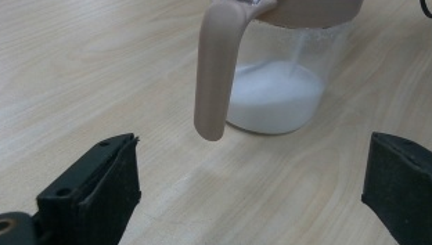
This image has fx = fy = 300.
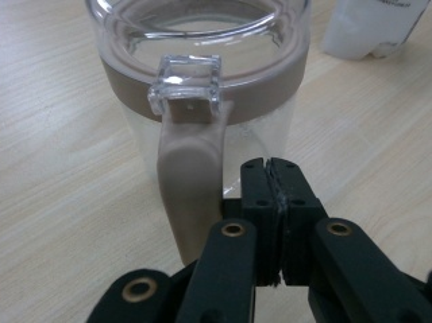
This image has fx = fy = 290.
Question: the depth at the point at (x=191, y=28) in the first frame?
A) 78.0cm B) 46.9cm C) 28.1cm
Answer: C

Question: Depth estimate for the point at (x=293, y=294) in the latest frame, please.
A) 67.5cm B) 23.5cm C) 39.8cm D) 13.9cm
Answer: D

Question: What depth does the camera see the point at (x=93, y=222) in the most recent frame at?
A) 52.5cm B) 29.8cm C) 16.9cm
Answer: C

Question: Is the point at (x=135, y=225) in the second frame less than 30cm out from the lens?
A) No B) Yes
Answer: B

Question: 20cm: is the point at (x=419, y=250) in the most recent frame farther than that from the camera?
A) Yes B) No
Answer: B

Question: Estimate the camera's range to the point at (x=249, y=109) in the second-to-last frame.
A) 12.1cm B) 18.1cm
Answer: B

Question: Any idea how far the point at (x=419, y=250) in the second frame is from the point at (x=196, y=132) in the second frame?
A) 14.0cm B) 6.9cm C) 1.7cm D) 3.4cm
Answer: A

